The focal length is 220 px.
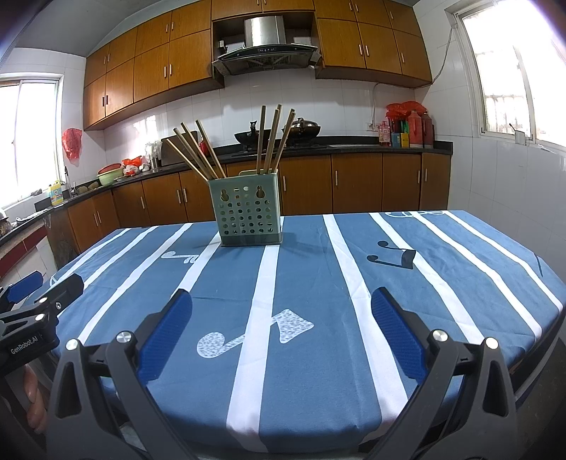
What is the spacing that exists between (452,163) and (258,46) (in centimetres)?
190.7

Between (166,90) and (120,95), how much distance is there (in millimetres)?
575

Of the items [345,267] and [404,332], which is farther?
[345,267]

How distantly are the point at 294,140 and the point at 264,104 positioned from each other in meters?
0.551

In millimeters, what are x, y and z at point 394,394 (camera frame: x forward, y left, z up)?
(133, -101, -146)

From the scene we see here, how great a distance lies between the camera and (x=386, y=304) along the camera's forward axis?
0.094m

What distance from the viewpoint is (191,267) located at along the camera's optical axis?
0.374 m

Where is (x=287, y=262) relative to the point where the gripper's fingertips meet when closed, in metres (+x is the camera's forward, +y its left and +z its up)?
(0.240, -0.007, -0.017)

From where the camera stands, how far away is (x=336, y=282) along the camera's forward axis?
30.6cm

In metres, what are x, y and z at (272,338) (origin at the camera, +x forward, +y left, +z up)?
(0.219, 0.011, -0.119)

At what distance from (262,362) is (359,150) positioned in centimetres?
157.0

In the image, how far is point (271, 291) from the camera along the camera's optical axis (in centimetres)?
30.0

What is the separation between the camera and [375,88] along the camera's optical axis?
172.5 centimetres

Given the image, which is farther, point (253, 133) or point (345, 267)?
point (253, 133)

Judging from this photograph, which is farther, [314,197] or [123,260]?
[314,197]

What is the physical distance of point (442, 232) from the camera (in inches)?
16.41

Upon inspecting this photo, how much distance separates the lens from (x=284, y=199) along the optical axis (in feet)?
5.214

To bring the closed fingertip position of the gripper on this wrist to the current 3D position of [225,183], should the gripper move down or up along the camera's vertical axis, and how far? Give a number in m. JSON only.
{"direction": "up", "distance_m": 0.125}

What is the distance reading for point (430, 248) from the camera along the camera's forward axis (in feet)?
1.169

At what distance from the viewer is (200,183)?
152.2 centimetres

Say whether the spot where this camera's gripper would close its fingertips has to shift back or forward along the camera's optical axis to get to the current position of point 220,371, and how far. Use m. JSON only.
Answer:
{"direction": "forward", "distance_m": 0.048}

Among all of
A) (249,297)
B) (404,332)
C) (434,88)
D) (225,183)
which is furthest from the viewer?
(434,88)

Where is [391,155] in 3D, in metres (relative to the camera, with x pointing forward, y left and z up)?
(1.459, -0.849, 0.578)

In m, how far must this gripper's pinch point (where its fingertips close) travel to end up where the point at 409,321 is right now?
0.076

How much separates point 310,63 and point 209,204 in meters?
1.595

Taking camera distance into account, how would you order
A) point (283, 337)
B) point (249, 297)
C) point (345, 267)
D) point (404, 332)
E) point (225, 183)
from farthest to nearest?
1. point (225, 183)
2. point (345, 267)
3. point (249, 297)
4. point (283, 337)
5. point (404, 332)

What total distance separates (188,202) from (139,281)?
4.476 ft
